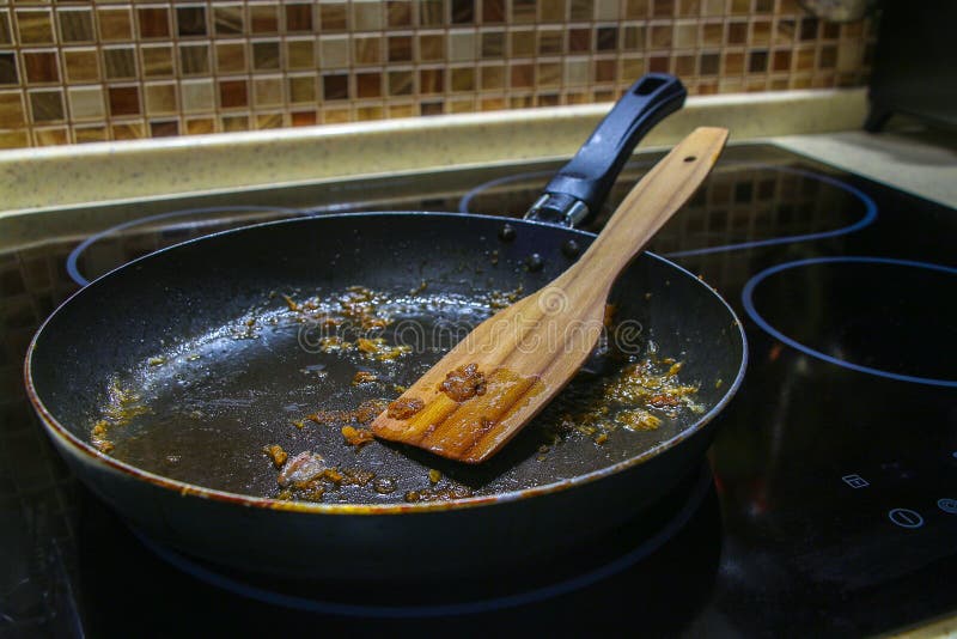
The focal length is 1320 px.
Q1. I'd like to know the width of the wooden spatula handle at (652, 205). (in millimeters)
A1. 21 millimeters.

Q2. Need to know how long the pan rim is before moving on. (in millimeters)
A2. 220 millimeters.

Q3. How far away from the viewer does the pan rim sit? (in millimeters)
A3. 399 millimeters.

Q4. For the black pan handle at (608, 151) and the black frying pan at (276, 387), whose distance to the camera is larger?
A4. The black pan handle.

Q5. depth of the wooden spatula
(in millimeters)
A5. 562 millimeters.

